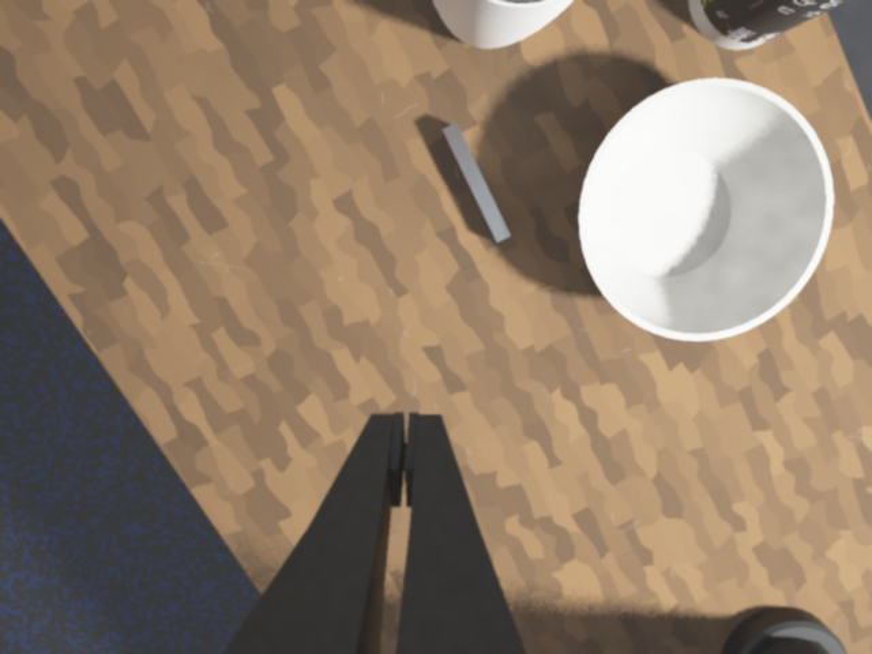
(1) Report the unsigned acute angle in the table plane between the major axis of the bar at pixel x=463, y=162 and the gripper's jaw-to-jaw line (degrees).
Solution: around 63°
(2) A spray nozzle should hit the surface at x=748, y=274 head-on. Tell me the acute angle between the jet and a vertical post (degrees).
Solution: around 56°
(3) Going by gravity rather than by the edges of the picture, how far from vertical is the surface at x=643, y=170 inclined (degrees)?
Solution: around 90°
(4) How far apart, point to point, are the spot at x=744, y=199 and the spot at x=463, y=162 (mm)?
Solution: around 185 millimeters
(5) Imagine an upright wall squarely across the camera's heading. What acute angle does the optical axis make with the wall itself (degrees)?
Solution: around 10°
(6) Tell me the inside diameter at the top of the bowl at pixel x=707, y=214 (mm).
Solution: around 141 millimeters
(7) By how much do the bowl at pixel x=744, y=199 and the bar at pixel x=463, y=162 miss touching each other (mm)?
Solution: around 45 millimeters
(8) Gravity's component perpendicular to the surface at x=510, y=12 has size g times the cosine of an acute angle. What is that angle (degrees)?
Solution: around 90°
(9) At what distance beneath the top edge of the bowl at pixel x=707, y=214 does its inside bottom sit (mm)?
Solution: around 51 millimeters
